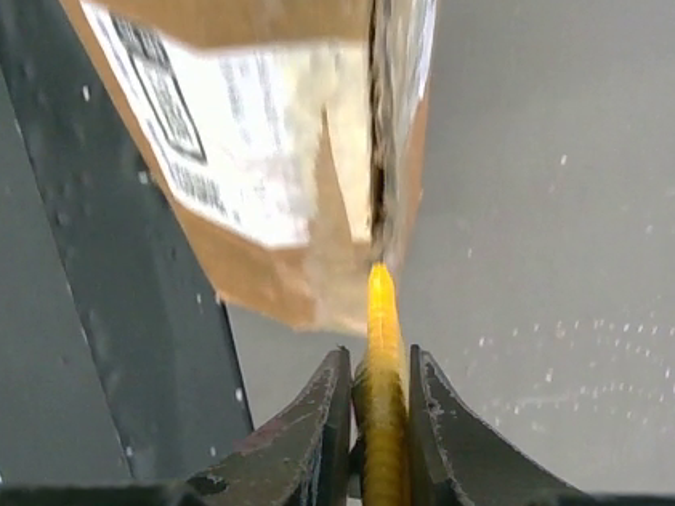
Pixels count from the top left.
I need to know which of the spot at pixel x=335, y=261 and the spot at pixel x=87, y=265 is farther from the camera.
the spot at pixel x=87, y=265
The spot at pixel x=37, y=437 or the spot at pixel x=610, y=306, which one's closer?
the spot at pixel x=37, y=437
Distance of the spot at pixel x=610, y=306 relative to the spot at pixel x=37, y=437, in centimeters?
approx. 32.0 centimeters
